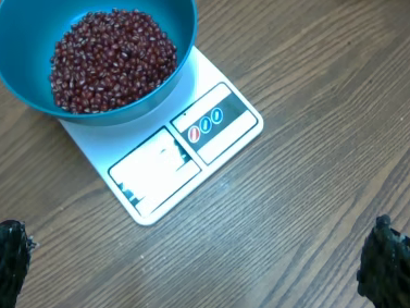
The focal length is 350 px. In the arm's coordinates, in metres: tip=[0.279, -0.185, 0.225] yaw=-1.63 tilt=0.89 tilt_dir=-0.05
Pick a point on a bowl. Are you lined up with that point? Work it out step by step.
Bowl: at (24, 17)
Spot straight below the gripper: (201, 266)
Error right in the picture ~ -0.157 m
Error up in the picture ~ 0.199 m
Picture right, in the arm's axes = (cos(yaw), sin(yaw)) = (cos(-1.63), sin(-1.63)) = (-0.059, -0.998)
Picture up, in the arm's axes = (-sin(yaw), cos(yaw)) = (0.998, -0.059)
Move = error right * picture right + error up * picture up = -0.157 * (-0.059, -0.998) + 0.199 * (0.998, -0.059) = (0.208, 0.145) m
Target = tip + move = (0.279, -0.185) + (0.208, 0.145) = (0.487, -0.040) m
Distance to move = sqrt(0.208**2 + 0.145**2) = 0.254 m
Lined up (within 0.02 m)? 0.254 >= 0.02, so no
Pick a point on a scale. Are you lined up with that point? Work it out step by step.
Scale: at (166, 164)
Spot straight below the gripper: (201, 266)
Error right in the picture ~ -0.032 m
Error up in the picture ~ 0.085 m
Picture right, in the arm's axes = (cos(yaw), sin(yaw)) = (cos(-1.63), sin(-1.63)) = (-0.059, -0.998)
Picture up, in the arm's axes = (-sin(yaw), cos(yaw)) = (0.998, -0.059)
Move = error right * picture right + error up * picture up = -0.032 * (-0.059, -0.998) + 0.085 * (0.998, -0.059) = (0.087, 0.027) m
Target = tip + move = (0.279, -0.185) + (0.087, 0.027) = (0.366, -0.158) m
Distance to move = sqrt(0.087**2 + 0.027**2) = 0.091 m
Lined up (within 0.02 m)? 0.091 >= 0.02, so no
